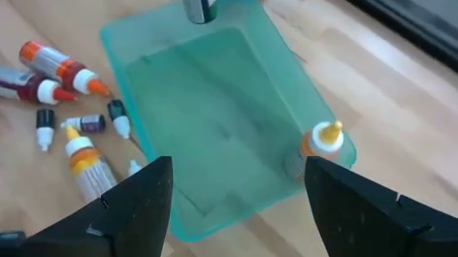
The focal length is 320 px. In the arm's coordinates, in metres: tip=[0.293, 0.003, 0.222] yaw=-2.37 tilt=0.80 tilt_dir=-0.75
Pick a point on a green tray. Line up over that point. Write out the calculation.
Green tray: at (224, 102)
Going straight down, the gripper lands at: (238, 235)
Error right in the image ≈ -0.013 m
Error up in the image ≈ 0.154 m
Image right, in the arm's axes = (cos(yaw), sin(yaw)) = (cos(-2.37), sin(-2.37)) = (-0.717, -0.697)
Image up, in the arm's axes = (-sin(yaw), cos(yaw)) = (0.697, -0.717)
Move = error right × image right + error up × image up = -0.013 × (-0.717, -0.697) + 0.154 × (0.697, -0.717) = (0.117, -0.101) m
Target = tip + move = (0.293, 0.003) + (0.117, -0.101) = (0.410, -0.098) m
Length of the move = √(0.117² + (-0.101)²) = 0.155 m
Already lined up (within 0.02 m)? 0.155 ≥ 0.02, so no
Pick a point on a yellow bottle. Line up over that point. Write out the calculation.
Yellow bottle: at (91, 170)
Going straight down, the gripper lands at: (238, 235)
Error right in the image ≈ -0.146 m
Error up in the image ≈ 0.059 m
Image right, in the arm's axes = (cos(yaw), sin(yaw)) = (cos(-2.37), sin(-2.37)) = (-0.717, -0.697)
Image up, in the arm's axes = (-sin(yaw), cos(yaw)) = (0.697, -0.717)
Move = error right × image right + error up × image up = -0.146 × (-0.717, -0.697) + 0.059 × (0.697, -0.717) = (0.146, 0.059) m
Target = tip + move = (0.293, 0.003) + (0.146, 0.059) = (0.439, 0.062) m
Length of the move = √(0.146² + 0.059²) = 0.157 m
Already lined up (within 0.02 m)? 0.157 ≥ 0.02, so no
